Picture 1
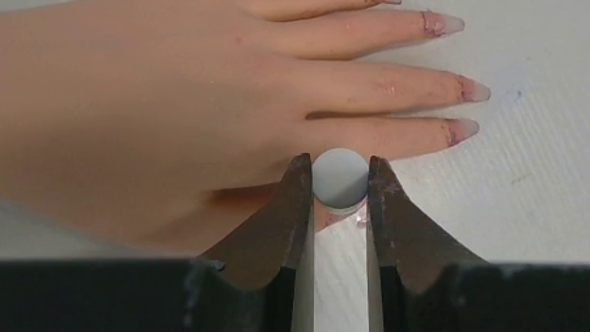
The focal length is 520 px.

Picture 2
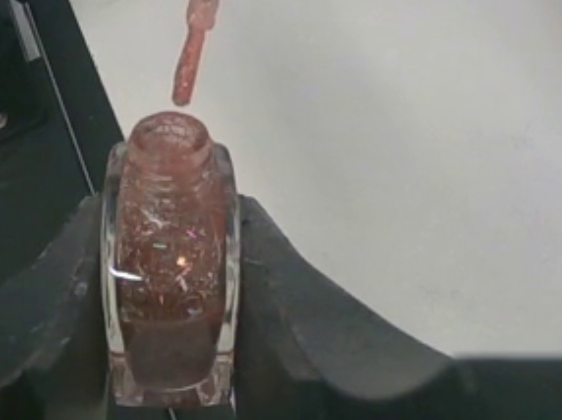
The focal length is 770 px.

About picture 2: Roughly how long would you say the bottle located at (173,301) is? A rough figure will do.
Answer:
around 5 centimetres
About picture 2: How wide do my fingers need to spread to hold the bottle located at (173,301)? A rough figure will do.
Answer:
I'd put it at 2 centimetres.
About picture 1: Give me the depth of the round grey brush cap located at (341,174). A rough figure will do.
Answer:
Estimated at 13 centimetres.
